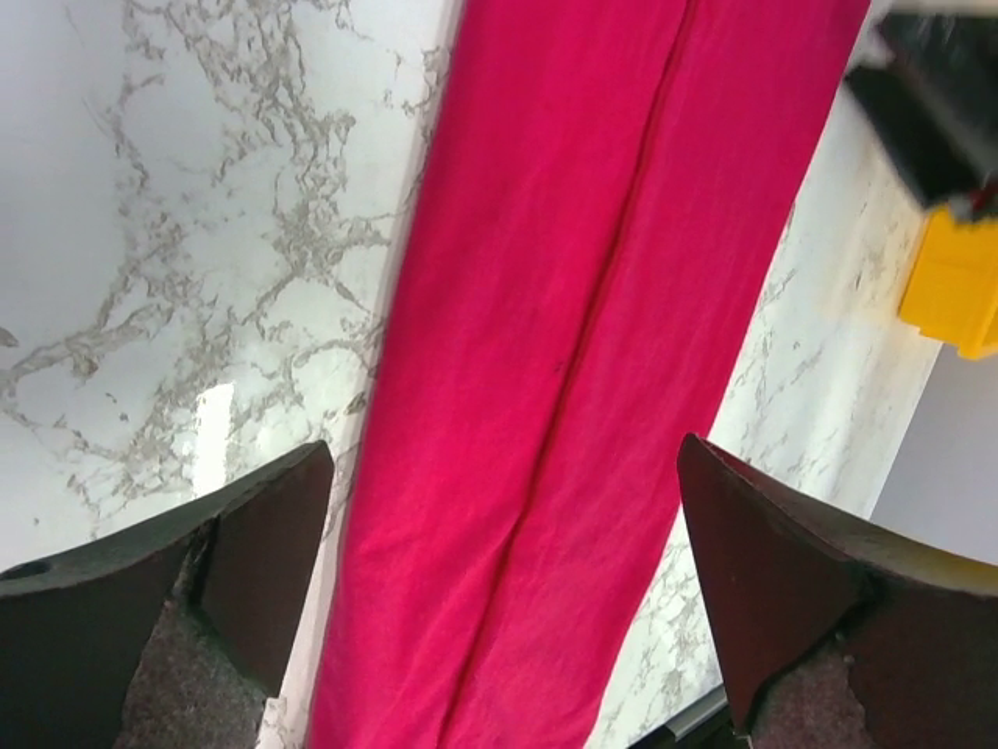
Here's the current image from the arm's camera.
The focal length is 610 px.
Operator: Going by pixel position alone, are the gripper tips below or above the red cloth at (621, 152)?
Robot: Below
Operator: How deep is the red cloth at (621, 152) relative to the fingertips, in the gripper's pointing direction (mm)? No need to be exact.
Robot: 122 millimeters
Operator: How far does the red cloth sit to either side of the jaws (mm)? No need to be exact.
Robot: Right 43 millimeters
